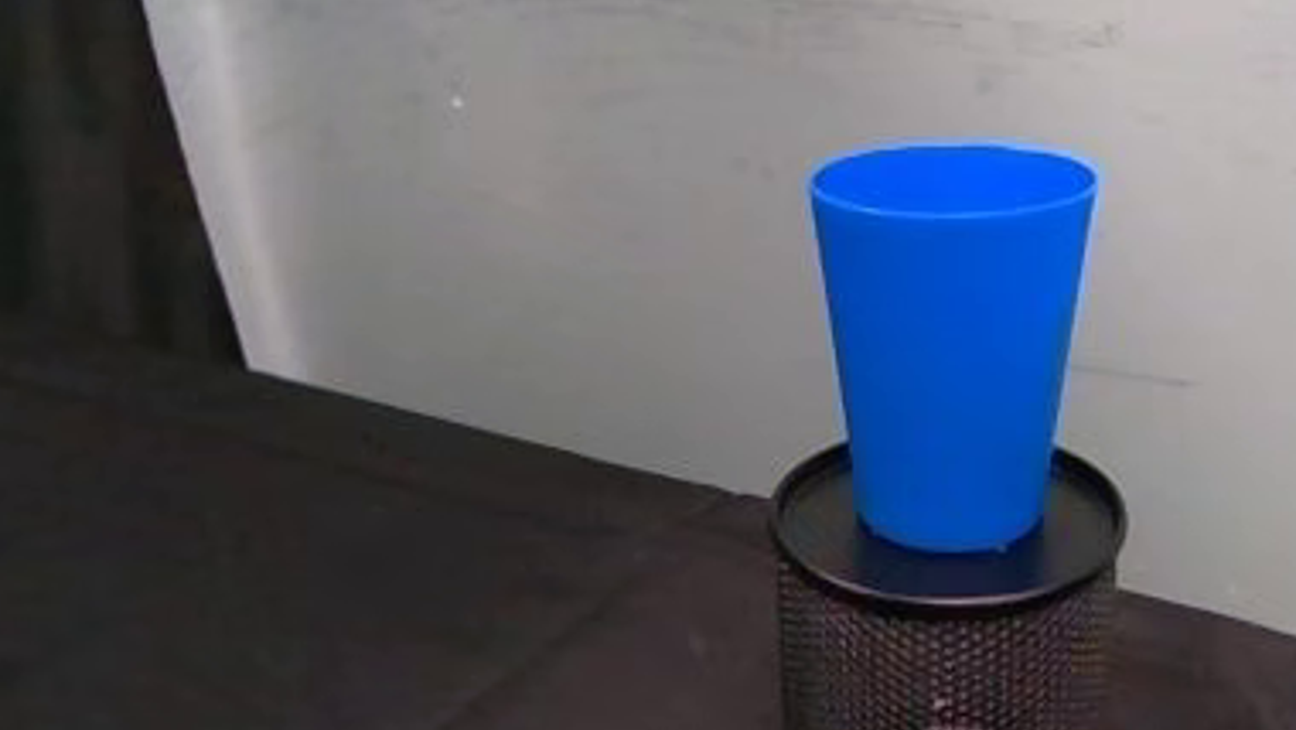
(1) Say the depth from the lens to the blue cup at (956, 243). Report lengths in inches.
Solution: Looks like 10.4 inches.
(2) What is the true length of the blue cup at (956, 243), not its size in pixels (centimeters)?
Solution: around 9.6 centimeters
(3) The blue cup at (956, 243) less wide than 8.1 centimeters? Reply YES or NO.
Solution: YES.
